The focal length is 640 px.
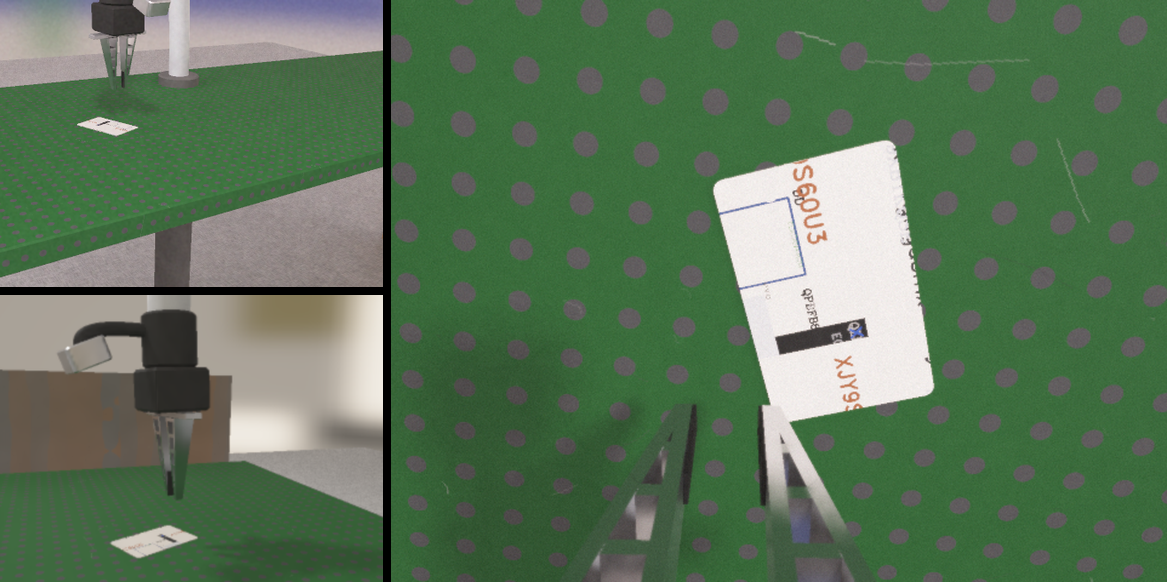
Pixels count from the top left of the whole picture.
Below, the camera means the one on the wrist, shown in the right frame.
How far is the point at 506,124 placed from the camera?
0.182m

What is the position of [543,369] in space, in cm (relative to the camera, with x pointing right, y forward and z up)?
(-7.9, 21.2, -2.6)

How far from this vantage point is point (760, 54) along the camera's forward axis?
6.96 inches

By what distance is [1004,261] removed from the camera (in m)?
0.202

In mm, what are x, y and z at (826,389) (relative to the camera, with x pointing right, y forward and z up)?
(16, 216, -33)

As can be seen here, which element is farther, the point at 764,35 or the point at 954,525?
the point at 954,525

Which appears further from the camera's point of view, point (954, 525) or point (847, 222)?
point (954, 525)

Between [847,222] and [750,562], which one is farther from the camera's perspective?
[750,562]

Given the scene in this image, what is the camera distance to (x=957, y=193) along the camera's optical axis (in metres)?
0.193

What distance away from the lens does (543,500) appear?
9.17 inches

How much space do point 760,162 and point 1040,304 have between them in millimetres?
98

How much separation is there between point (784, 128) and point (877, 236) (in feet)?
0.141

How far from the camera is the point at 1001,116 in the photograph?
0.607ft

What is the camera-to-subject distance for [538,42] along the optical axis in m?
0.174

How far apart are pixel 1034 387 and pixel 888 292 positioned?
0.061m

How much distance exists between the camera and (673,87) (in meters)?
0.179

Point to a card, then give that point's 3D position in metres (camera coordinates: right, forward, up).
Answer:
(829, 280), at (0.016, 0.202, 0.003)

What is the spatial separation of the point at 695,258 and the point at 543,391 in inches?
2.84
